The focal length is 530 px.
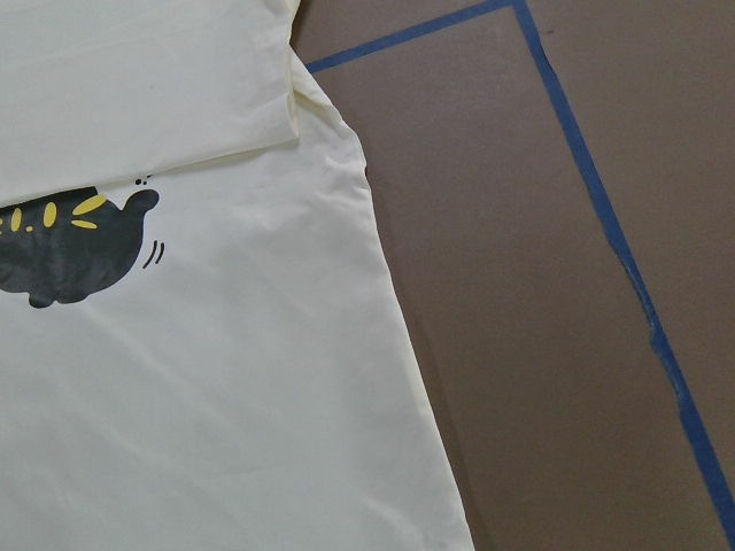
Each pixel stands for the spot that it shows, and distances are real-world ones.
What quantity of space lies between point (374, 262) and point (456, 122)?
111 millimetres

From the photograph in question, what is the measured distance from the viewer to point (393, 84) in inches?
14.80

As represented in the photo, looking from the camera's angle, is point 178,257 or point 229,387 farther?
point 178,257

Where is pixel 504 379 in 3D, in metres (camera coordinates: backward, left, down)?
(-0.304, -0.078, 0.060)

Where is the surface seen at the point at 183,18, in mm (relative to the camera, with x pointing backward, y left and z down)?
(-433, 152, -208)

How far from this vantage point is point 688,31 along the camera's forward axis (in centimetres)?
34.2

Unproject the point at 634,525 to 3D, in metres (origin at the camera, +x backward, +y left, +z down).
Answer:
(-0.271, -0.136, 0.129)

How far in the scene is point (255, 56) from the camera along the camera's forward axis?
395 millimetres

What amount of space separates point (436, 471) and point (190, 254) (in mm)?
213

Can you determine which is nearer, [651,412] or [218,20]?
[651,412]

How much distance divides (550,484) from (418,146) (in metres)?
0.22

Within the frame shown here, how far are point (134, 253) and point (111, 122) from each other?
11.6 cm

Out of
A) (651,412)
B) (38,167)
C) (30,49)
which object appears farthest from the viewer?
(30,49)

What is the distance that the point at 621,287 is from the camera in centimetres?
30.5

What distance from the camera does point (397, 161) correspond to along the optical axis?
1.175 ft

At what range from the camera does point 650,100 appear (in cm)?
33.4

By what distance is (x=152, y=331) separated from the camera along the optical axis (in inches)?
13.91

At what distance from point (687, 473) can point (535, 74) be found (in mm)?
256

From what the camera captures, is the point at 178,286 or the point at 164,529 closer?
the point at 164,529

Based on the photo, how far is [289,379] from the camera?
0.33m

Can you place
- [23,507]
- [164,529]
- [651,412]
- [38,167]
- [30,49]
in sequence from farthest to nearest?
[30,49] > [38,167] > [23,507] > [164,529] > [651,412]

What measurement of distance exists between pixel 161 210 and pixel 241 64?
0.12 metres

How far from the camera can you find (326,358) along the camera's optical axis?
0.33 m
